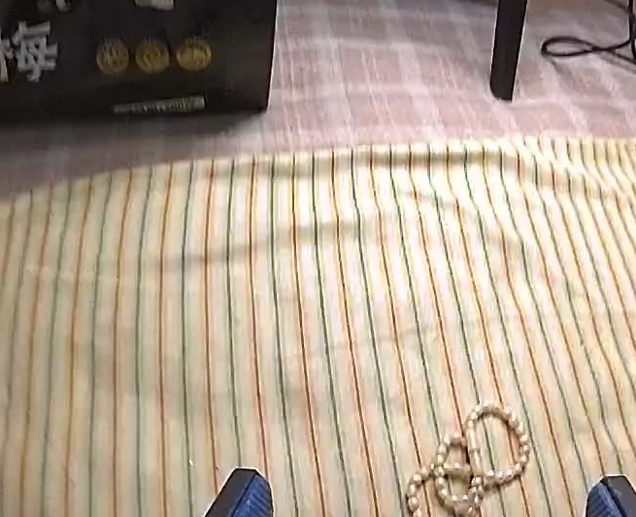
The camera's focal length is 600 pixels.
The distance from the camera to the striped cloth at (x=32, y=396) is 21.0 cm.
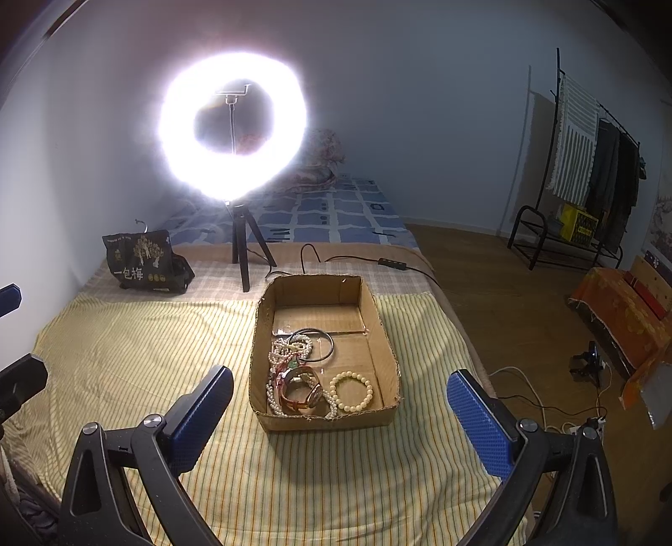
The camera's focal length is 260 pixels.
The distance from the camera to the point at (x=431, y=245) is 157.0 cm.
